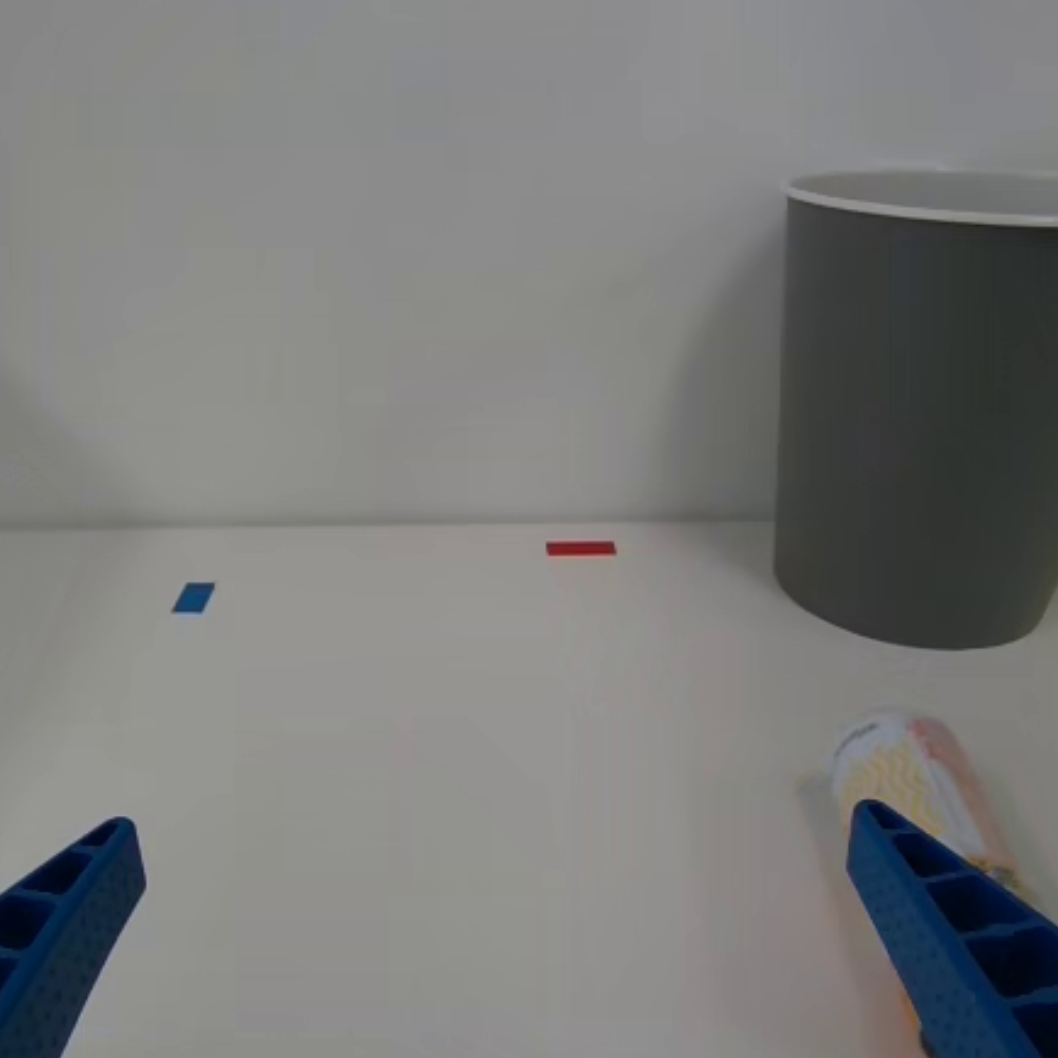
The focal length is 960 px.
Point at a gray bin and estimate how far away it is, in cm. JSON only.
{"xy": [934, 418], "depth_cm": 46.4}
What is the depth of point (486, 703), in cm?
48.8
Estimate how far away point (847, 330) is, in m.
0.473
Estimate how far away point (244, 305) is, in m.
0.602
